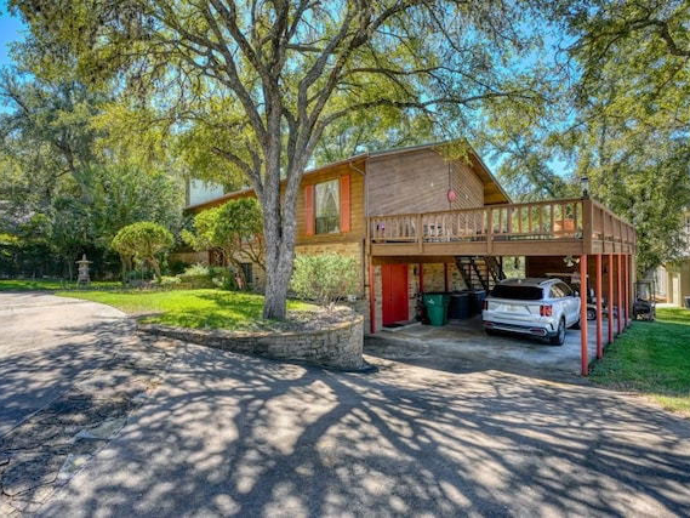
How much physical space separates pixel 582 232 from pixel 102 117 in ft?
39.7

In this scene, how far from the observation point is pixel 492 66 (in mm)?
8722

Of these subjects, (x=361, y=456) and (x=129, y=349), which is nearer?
(x=361, y=456)

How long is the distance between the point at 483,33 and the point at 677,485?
828cm

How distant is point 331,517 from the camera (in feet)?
8.15

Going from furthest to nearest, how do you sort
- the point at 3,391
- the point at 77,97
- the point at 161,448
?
the point at 77,97 → the point at 3,391 → the point at 161,448

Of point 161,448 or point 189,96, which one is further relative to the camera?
point 189,96

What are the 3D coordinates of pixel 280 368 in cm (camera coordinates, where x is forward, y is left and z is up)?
(597, 102, -174)

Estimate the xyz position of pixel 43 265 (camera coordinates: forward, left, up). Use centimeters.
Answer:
(2059, 1656, -34)

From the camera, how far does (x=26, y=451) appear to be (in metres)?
2.99

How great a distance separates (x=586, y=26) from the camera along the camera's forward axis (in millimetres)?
6638

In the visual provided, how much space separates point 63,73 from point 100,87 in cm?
73

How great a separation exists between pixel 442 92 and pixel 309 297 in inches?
259

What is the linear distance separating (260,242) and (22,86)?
17565mm

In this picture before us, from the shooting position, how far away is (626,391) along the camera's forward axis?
6.12 m

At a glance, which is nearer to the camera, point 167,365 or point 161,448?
point 161,448

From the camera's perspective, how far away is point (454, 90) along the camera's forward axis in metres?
9.22

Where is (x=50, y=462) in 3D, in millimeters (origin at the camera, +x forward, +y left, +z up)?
(2873, 2255, -1559)

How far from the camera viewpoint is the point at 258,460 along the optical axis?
309 centimetres

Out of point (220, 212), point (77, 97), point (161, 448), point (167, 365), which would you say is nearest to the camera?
point (161, 448)

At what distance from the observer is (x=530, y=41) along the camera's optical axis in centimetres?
783

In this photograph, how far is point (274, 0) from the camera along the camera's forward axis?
26.2 ft

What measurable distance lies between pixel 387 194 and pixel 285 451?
10003 mm
